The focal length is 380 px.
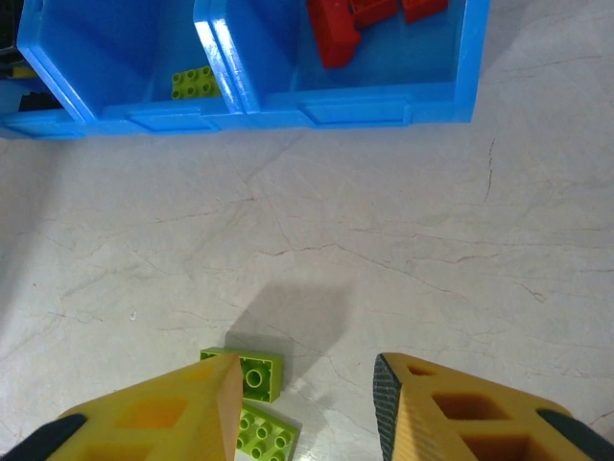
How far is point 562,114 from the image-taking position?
25.5cm

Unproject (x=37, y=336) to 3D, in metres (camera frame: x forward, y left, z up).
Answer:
(0.389, 0.276, -0.109)

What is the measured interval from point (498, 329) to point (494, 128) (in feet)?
0.463

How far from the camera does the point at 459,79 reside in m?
0.215

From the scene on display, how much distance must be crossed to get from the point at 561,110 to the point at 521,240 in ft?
0.305

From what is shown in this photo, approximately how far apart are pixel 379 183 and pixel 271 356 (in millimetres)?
157

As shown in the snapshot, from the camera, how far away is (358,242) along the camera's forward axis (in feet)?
0.954

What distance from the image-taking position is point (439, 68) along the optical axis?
28.3 cm

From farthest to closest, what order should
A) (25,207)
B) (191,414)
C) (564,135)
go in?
(25,207), (564,135), (191,414)

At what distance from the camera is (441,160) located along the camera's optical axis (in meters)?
0.277

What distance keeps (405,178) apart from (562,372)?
164 millimetres

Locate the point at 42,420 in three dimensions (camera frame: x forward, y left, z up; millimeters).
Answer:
(374, 261, -189)

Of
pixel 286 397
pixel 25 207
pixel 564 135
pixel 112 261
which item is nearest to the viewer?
pixel 564 135

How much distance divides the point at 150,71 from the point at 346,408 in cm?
35.5

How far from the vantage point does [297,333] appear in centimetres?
29.9

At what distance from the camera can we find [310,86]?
314mm

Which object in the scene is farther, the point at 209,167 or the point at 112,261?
the point at 112,261

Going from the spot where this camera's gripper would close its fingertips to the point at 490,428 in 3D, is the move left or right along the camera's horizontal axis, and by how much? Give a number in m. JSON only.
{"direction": "right", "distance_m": 0.028}

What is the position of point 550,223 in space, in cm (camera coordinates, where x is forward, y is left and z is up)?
(25.0, -16.6, 0.6)

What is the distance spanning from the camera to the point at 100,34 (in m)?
0.315

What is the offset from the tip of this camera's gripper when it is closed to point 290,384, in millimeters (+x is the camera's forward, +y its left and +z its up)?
(203, 11, -85)

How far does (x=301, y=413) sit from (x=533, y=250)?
0.675ft

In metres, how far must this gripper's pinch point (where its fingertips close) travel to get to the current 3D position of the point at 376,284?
0.198

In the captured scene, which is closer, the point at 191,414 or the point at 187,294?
the point at 191,414

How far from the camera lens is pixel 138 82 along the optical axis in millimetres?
357

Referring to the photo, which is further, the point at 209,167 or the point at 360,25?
the point at 209,167

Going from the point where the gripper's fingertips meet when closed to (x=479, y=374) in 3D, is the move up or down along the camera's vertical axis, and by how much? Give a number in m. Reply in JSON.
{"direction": "down", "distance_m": 0.061}
